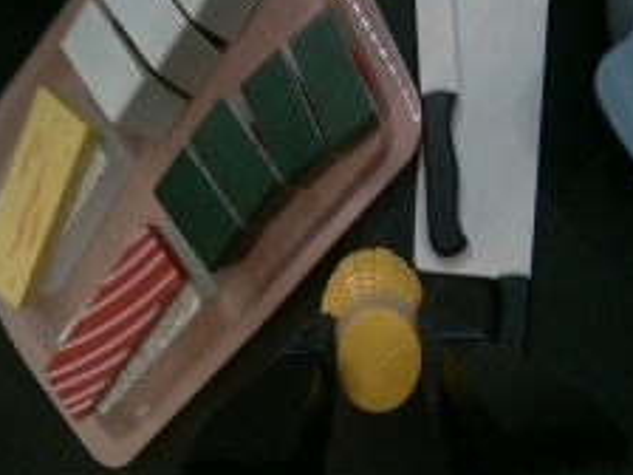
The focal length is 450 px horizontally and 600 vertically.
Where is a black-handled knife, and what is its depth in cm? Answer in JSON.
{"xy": [436, 63], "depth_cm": 20.8}
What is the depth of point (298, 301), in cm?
22.7
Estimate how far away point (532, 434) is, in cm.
7.7
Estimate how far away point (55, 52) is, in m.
0.223
